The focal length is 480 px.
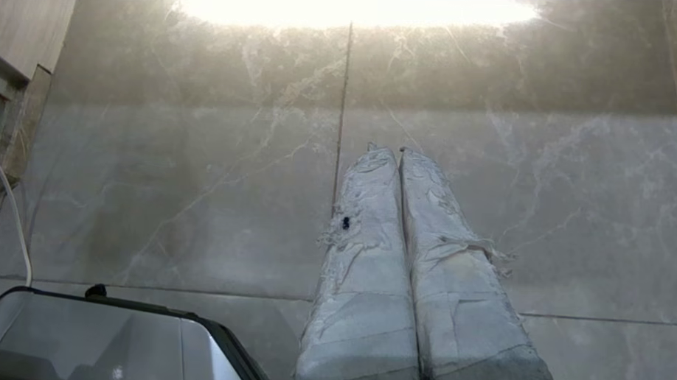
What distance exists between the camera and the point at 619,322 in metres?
0.665

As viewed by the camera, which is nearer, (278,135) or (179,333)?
(179,333)

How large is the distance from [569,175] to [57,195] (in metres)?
0.860

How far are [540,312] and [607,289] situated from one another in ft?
0.347

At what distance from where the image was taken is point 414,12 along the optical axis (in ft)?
2.897

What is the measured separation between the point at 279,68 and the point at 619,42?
1.984ft

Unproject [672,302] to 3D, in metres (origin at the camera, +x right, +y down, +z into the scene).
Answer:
(0.483, 0.162, 0.665)

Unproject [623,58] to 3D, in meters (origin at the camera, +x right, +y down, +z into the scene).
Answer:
(0.496, -0.229, 0.809)

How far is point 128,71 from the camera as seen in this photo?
0.911 metres

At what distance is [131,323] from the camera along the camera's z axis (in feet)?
1.650

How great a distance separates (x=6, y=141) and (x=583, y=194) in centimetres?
97.5

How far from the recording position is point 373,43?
871 mm

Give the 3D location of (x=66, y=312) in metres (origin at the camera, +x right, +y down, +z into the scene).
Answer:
(-0.288, 0.131, 0.515)

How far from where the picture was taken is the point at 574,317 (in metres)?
0.675

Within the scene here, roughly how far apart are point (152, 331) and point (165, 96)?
513 mm

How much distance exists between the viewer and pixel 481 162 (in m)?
0.772

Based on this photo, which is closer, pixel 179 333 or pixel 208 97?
pixel 179 333

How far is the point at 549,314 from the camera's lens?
2.233 feet

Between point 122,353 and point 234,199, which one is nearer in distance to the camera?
point 122,353

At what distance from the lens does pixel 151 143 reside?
85.4 cm

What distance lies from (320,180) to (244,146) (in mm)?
149
